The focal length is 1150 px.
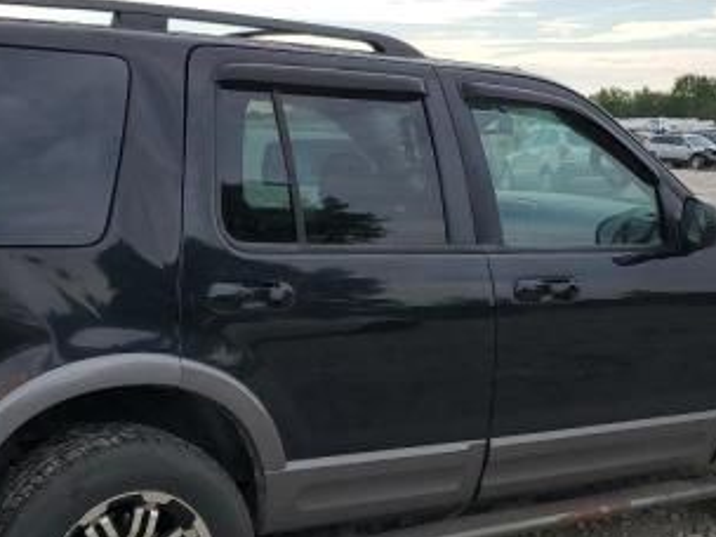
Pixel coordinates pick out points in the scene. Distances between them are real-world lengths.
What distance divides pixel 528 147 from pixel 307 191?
39.1 inches

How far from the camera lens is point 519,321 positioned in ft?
12.4

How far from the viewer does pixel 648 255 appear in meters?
4.18

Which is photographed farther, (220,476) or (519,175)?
(519,175)

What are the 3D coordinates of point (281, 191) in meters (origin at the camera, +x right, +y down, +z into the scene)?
(-0.23, -0.22, 3.42)

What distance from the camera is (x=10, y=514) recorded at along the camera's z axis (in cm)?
288

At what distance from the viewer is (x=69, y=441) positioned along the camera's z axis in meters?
3.04

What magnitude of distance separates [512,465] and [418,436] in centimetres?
43

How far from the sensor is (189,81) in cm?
331

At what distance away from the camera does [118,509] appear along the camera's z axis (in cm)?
306

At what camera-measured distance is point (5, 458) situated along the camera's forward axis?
3.00m

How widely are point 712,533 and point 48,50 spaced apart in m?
3.29

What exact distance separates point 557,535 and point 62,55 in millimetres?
2796

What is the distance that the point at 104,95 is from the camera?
3.18m

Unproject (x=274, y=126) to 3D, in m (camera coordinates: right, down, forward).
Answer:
(-0.25, -0.42, 3.46)

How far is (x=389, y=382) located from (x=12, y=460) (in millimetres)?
1154

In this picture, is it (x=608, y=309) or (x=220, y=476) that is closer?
(x=220, y=476)

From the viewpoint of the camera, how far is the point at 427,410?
363 centimetres

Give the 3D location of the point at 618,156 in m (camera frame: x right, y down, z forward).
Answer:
(0.93, -0.40, 4.25)

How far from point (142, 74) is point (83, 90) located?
0.61ft

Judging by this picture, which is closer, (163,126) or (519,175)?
(163,126)
